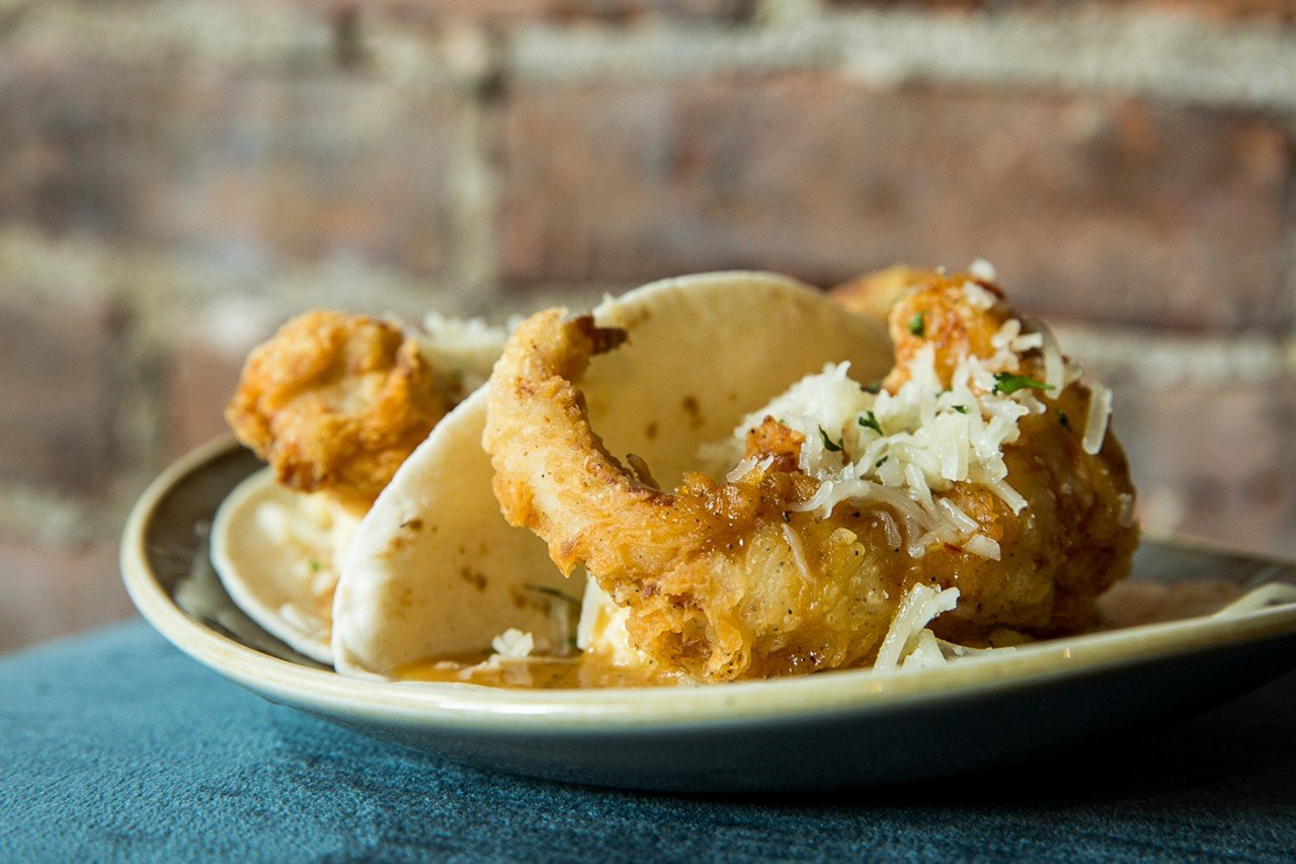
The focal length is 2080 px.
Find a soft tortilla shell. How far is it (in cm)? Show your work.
Position in the image: (633, 405)
Endpoints: (333, 634), (811, 288)
Size in the image = √((811 - 333)² + (634 - 288)²) = 590 px
True size ≈ 11.5 cm
Depth = focal length × true size / size in the image = 2080 × 11.5 / 590 = 40.5 cm
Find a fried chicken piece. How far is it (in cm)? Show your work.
Position in the image: (790, 551)
Endpoints: (499, 494), (1132, 546)
Size in the image = √((1132 - 499)² + (546 - 494)²) = 635 px
True size ≈ 10.9 cm
Depth = focal length × true size / size in the image = 2080 × 10.9 / 635 = 35.7 cm
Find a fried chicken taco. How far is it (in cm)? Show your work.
Position in the image: (748, 492)
Endpoints: (352, 550), (1118, 447)
Size in the image = √((1118 - 352)² + (550 - 447)²) = 773 px
True size ≈ 14.2 cm
Depth = focal length × true size / size in the image = 2080 × 14.2 / 773 = 38.2 cm
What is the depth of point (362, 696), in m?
0.33
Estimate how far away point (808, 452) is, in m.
0.37
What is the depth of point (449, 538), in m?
0.40
